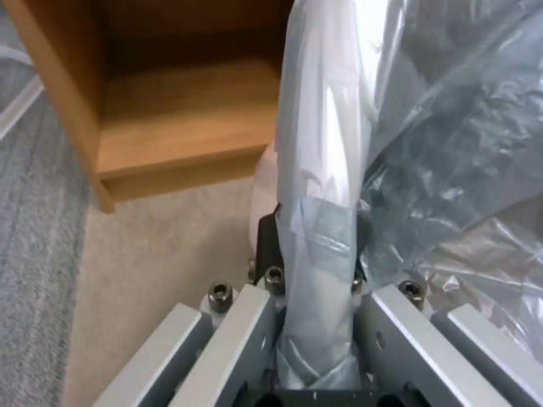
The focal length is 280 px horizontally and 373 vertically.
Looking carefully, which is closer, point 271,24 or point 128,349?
point 128,349

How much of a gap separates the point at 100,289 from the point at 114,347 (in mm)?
73

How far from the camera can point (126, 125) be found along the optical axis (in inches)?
18.07

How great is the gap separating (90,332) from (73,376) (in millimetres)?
41

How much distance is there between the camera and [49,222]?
0.442 m

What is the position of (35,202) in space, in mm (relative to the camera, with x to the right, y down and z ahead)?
(-392, 0, 457)

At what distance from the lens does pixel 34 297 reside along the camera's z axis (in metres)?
0.385

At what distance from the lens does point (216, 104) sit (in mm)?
505

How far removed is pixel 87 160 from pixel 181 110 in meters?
0.160

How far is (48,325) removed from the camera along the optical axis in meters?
0.369

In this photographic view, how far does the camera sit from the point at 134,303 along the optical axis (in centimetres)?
39.1

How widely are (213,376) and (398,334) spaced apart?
0.051m

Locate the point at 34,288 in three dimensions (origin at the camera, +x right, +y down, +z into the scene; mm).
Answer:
(-338, 93, 391)

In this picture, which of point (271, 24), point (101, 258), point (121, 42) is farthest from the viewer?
point (271, 24)

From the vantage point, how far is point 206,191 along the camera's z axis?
1.608 ft

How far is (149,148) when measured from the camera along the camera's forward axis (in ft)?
1.438

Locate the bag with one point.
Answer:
(334, 169)
